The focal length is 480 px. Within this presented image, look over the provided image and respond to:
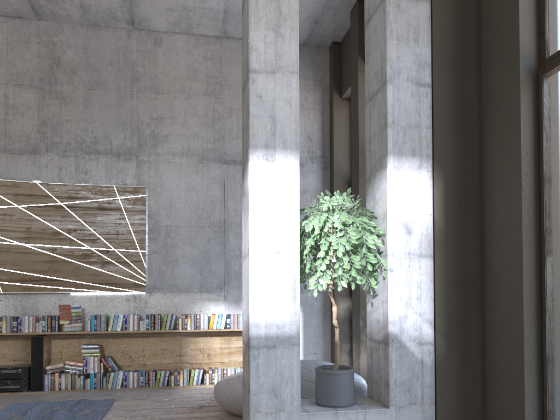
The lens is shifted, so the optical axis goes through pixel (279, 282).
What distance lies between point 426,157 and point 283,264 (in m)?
1.53

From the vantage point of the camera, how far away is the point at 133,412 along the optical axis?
530cm

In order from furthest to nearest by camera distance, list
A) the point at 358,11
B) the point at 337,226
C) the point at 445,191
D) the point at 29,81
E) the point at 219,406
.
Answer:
the point at 29,81, the point at 358,11, the point at 219,406, the point at 445,191, the point at 337,226

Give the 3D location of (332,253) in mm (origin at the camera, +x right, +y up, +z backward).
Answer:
(453, 247, -4120)

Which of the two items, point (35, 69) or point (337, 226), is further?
point (35, 69)

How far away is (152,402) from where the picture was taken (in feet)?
18.9

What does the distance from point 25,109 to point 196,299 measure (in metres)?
3.51

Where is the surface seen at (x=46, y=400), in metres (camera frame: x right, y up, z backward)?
(-2.87, -1.45, -5.91)

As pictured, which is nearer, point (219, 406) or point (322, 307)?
point (219, 406)

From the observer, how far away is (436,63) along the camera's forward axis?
405cm

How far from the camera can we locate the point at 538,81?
3652mm

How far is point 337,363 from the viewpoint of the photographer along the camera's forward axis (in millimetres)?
4061

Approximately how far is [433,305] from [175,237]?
416 cm

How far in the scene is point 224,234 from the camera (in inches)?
279

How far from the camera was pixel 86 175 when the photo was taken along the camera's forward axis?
266 inches

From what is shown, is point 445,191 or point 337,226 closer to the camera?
point 337,226

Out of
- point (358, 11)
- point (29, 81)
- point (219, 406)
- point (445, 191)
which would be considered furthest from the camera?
point (29, 81)

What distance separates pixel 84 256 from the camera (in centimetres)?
668

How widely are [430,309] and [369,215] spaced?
3.15 feet

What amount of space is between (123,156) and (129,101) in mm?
798

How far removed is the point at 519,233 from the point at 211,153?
4.72 meters

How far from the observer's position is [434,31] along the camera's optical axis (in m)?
4.05

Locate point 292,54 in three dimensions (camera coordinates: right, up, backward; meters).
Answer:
(0.10, 1.82, -3.83)
